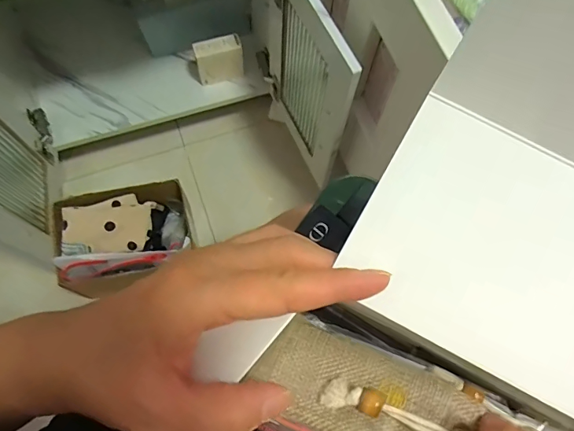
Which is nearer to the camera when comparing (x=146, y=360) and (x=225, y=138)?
(x=146, y=360)

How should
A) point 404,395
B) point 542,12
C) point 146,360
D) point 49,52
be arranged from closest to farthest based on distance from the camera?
point 542,12, point 146,360, point 404,395, point 49,52

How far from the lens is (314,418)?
21.3 cm

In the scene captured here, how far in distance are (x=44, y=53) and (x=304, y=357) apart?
0.829 meters

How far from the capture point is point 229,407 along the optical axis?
0.593 ft

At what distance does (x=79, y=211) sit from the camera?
0.710 m

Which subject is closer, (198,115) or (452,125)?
(452,125)

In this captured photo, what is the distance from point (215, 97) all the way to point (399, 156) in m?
0.699

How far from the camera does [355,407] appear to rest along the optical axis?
0.217 m

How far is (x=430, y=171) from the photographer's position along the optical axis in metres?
0.198

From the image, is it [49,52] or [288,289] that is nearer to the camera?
[288,289]

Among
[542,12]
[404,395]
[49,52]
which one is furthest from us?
[49,52]

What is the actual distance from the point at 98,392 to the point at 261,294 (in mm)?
77

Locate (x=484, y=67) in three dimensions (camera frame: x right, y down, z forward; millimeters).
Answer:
(77, -58, 173)

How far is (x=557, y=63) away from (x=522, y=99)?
0.060 ft

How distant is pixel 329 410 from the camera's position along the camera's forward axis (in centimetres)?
21.5

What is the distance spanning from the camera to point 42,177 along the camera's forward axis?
73.9cm

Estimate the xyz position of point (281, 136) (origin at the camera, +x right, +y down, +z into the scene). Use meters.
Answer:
(-0.013, -0.169, 0.952)

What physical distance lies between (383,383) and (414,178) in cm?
10.4

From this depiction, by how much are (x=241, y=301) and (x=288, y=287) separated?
0.020m

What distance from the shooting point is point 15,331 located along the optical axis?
225 millimetres

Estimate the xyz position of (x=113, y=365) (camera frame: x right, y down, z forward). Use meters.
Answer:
(-0.071, 0.061, 0.181)

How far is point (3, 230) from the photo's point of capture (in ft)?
2.331
